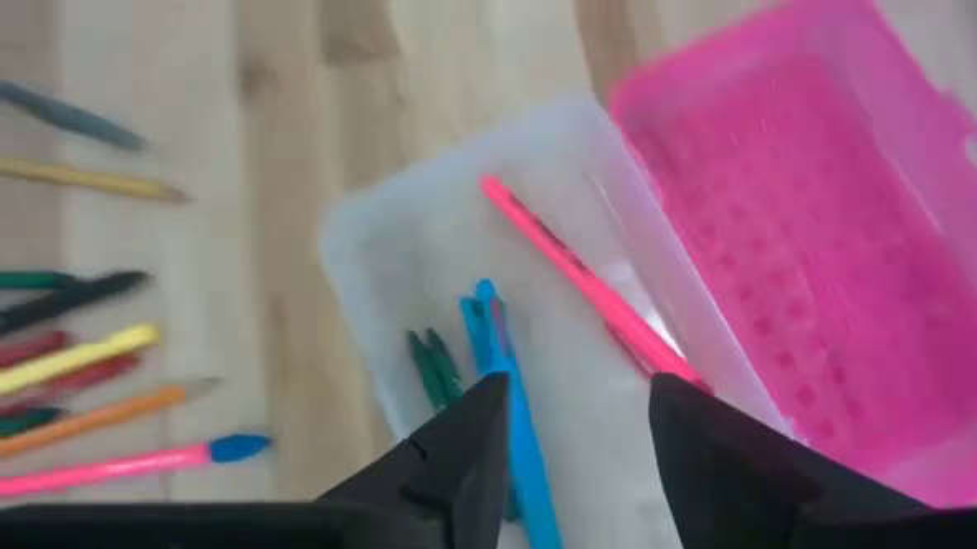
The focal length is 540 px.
**Question:** If the robot picked up the green pen @ (17, 280), which horizontal direction would it need to carry it to reach the pink pencil @ (612, 298)? Answer in JSON.
**Answer:** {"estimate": "right"}

**Question:** moving the gripper 3 inches forward: do the fingertips end up short of the green pen @ (17, 280)? Answer in JSON.
**Answer:** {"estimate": true}

